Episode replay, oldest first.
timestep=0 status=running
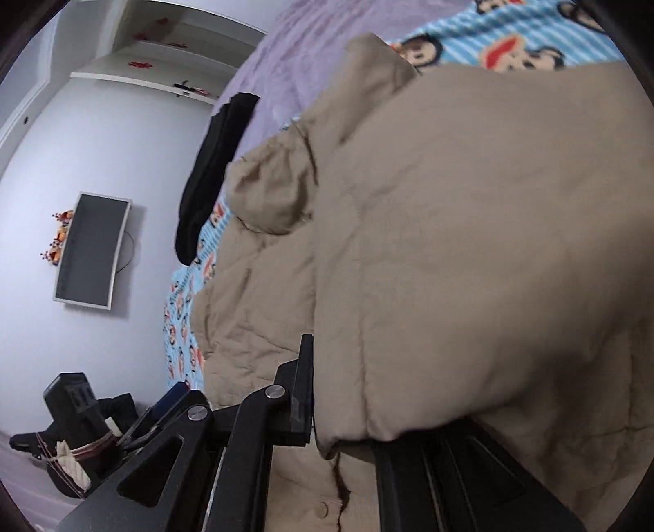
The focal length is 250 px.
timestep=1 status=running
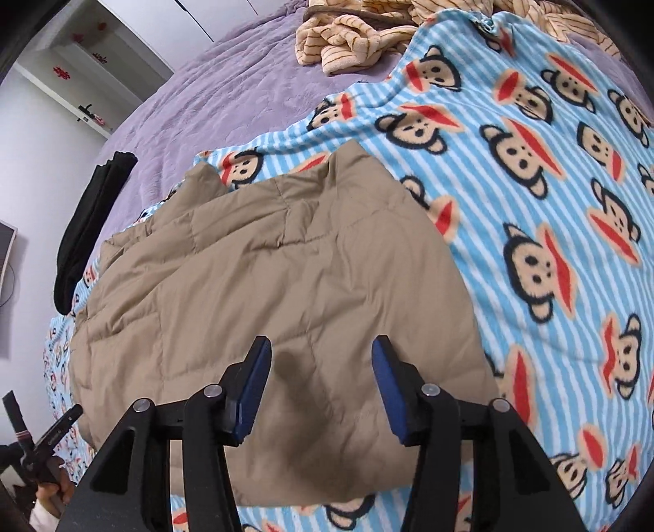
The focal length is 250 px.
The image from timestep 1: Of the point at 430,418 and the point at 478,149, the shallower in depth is the point at 430,418.
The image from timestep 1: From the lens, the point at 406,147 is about 21 cm away.
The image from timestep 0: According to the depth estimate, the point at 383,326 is 8 cm from the camera.
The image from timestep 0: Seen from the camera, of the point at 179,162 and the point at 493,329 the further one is the point at 179,162.
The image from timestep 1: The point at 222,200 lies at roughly 21 cm from the camera.
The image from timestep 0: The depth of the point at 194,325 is 31 cm.
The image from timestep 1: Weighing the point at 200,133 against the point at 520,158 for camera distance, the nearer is the point at 520,158.
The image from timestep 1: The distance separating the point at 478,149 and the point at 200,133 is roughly 47 cm.
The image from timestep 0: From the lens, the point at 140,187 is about 141 cm away.
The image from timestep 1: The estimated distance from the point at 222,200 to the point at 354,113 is 19 cm.
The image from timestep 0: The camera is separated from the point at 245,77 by 68 cm.
